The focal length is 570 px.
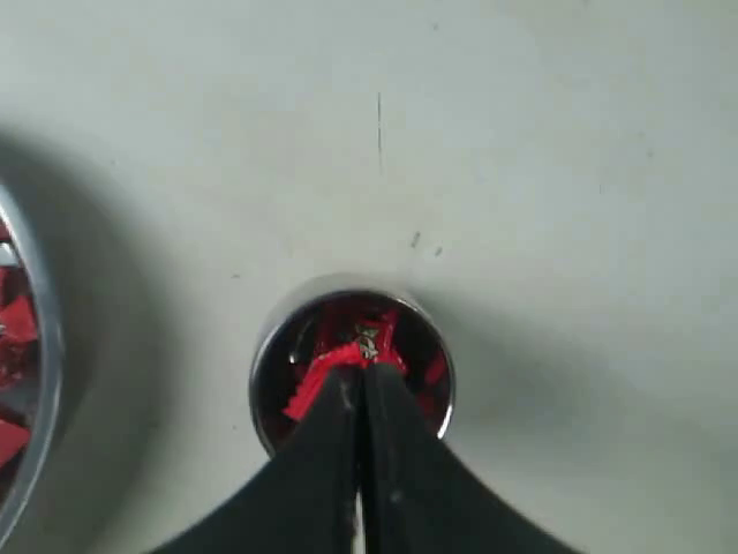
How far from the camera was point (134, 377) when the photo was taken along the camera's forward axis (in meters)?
0.25

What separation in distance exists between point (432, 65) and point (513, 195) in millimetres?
69

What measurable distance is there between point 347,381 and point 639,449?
0.22m

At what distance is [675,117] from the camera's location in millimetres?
265

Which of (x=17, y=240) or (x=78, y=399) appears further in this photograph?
(x=78, y=399)

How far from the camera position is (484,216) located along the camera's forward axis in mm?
259

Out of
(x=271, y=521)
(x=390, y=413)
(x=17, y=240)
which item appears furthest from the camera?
(x=17, y=240)

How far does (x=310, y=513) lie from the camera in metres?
0.07

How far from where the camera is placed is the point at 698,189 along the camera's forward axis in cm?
26.6

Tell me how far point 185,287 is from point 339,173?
84mm

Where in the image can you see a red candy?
(347, 358)

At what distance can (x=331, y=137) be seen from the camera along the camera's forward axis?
25.4 centimetres

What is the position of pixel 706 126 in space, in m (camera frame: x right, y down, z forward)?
(0.157, -0.059, 0.266)

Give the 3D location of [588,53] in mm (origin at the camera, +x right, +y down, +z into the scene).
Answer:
(102, -91, 263)

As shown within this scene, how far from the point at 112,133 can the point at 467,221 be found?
161 mm

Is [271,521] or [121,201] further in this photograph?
[121,201]

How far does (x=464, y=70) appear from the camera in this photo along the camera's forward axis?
259 millimetres

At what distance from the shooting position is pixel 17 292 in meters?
0.24
